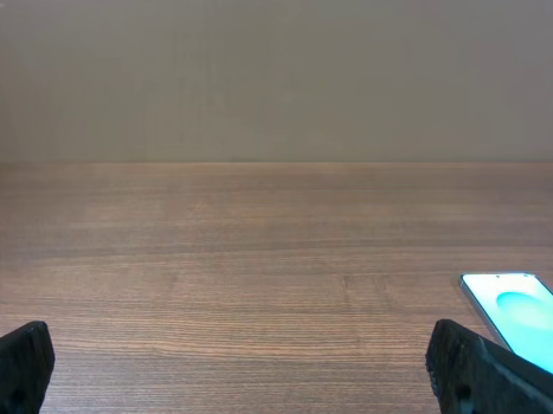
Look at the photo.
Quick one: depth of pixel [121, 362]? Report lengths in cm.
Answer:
29.0 centimetres.
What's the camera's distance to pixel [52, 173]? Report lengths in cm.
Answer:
About 58.6 centimetres from the camera.
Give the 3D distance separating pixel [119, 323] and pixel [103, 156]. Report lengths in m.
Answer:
I'd say 0.388 metres.
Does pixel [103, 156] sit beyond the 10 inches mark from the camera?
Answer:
yes
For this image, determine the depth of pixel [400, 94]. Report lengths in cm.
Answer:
About 59.1 centimetres from the camera.
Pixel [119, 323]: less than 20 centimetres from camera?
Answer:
no
